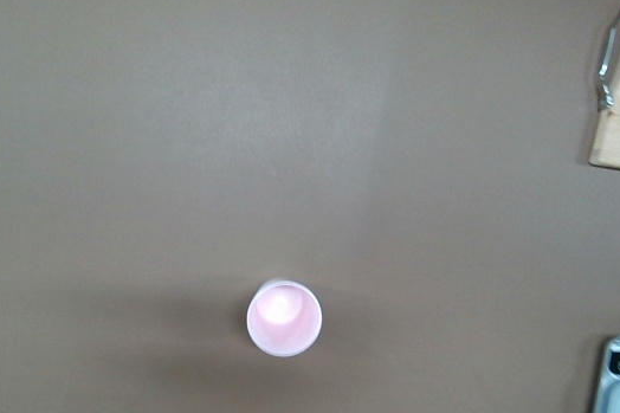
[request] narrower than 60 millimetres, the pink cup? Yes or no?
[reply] No
